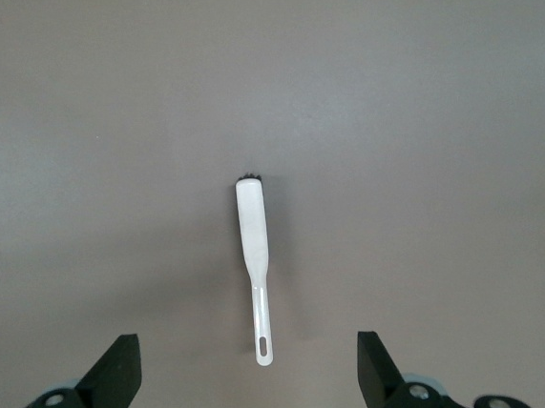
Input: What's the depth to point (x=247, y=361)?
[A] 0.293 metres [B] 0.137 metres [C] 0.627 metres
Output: [C] 0.627 metres
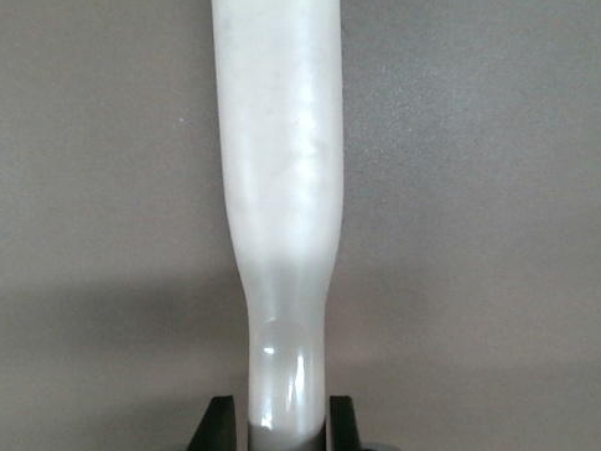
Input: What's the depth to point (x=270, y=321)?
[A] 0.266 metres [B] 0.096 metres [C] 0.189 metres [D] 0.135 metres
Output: [D] 0.135 metres
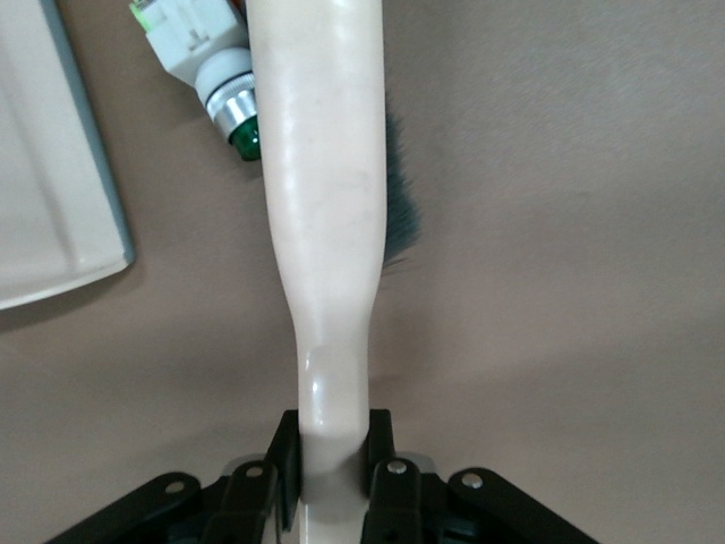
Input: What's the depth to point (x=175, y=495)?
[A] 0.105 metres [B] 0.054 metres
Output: [A] 0.105 metres
